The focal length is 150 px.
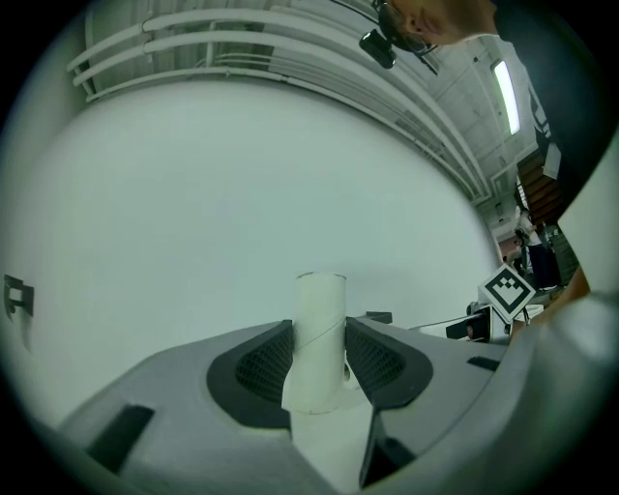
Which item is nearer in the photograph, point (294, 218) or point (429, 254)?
point (294, 218)

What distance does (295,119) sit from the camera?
62.1 cm

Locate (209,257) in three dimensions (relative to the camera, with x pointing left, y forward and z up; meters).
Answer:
(0.223, 0.275, -0.022)

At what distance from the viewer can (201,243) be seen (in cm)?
27.7

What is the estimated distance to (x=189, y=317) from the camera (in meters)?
0.217

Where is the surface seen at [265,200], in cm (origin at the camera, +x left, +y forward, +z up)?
(13.0, 37.8, 12.8)

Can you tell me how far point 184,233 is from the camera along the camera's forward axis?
267 millimetres

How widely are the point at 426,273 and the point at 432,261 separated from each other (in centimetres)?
12.3

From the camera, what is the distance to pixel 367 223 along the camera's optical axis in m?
0.499

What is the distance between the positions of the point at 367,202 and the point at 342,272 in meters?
0.324

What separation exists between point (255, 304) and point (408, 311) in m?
0.486

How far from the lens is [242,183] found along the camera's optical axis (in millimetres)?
370

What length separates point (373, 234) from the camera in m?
0.493

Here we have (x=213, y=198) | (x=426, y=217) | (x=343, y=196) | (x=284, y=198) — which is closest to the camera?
(x=213, y=198)

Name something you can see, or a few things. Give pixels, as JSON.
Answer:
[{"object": "tube", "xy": [319, 330]}]

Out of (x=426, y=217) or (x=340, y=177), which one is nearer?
(x=340, y=177)

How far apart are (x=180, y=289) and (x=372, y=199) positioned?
68.6 cm

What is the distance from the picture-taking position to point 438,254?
658 millimetres
